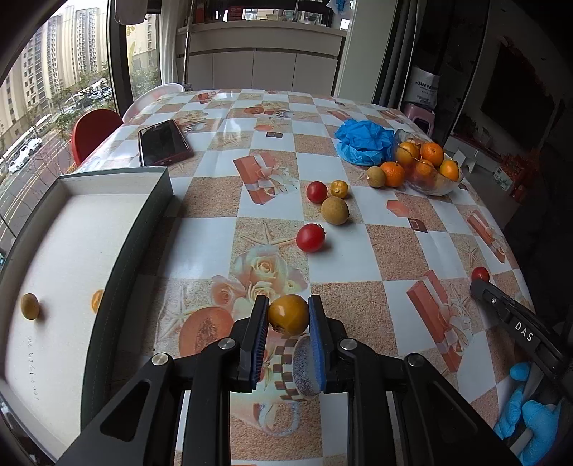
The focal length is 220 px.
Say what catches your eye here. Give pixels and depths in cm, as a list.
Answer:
- phone (163, 142): 27.1 cm
- small orange fruit (338, 188): 22.8 cm
- brown round fruit (335, 210): 19.6 cm
- dark-walled white tray (136, 229): 14.5 cm
- red tomato (311, 237): 17.7 cm
- crumpled blue bag (364, 142): 28.5 cm

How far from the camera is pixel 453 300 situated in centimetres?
17.2

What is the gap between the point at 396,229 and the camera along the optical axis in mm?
219

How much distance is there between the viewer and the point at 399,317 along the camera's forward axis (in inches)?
6.21

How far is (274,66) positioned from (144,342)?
1646 mm

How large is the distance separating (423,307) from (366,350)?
129 mm

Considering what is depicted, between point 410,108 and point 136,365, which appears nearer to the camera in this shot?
point 136,365

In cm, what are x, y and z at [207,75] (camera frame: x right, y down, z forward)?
(-57.2, -119.8, 113.6)

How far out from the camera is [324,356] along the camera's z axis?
7.5 centimetres

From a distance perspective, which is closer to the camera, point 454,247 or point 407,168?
point 454,247

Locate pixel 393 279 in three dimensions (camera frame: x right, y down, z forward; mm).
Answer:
(93, 30, 180)

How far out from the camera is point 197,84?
3.849ft

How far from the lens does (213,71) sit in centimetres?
112.0

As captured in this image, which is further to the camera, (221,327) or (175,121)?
(175,121)

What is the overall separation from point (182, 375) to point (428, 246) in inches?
9.79

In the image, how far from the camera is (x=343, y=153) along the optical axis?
293 mm

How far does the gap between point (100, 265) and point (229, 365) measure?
17.1 centimetres

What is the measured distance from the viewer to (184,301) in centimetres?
14.8
